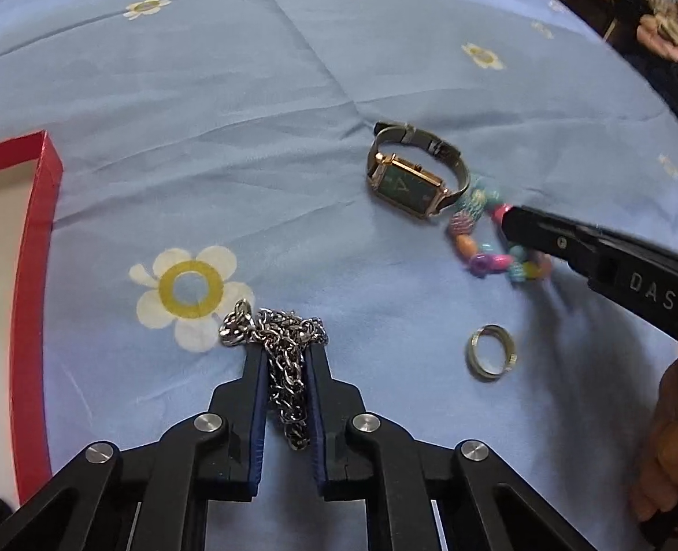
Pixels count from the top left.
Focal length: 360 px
Q: what depth is the watch @ [408, 185] at
[centimeters] A rough figure will do.
A: about 17 centimeters
Q: Find which of the light blue bedsheet @ [243, 114] and the point at [232, 34] lies farther from the camera.
A: the point at [232, 34]
Q: depth from camera for the red-rimmed box @ [34, 260]
[centimeters] A rough figure will do.
A: about 11 centimeters
Q: Now determine: the point at [287, 544] or the point at [206, 61], which is farther from the camera?
A: the point at [206, 61]
Q: Which of the point at [211, 251] and the point at [510, 80] is at the front, depth-wise?
A: the point at [211, 251]
Q: ok so the point at [358, 93] and the point at [207, 321], which one is further away from the camera in this shot
A: the point at [358, 93]
Q: Report the point-to-point distance between the light blue bedsheet @ [243, 114] and the point at [510, 80]. [centimeters] A rough figure will do.
A: about 26 centimeters
